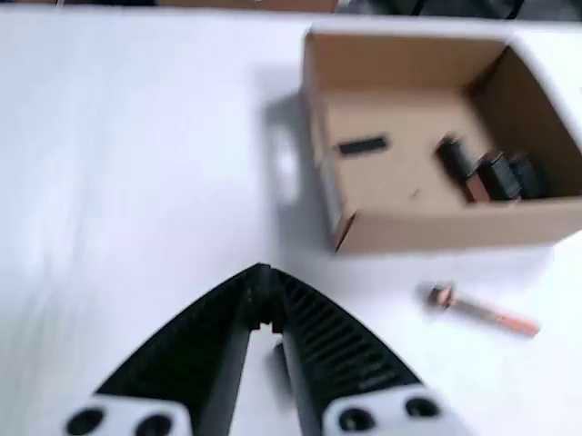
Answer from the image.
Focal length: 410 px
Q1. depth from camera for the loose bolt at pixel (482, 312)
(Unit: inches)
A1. 11.3 inches.

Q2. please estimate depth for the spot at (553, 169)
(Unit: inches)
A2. 13.0 inches.

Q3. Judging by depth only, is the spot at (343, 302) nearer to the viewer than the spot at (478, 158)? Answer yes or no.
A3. Yes.

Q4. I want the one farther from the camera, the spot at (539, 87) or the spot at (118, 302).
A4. The spot at (539, 87).

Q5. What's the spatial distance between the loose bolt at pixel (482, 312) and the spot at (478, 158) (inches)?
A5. 5.9 inches.

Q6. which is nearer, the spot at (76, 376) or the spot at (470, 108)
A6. The spot at (76, 376).

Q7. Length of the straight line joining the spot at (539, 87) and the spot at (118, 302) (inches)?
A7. 14.6 inches.

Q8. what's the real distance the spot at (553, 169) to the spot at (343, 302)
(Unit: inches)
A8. 8.0 inches.

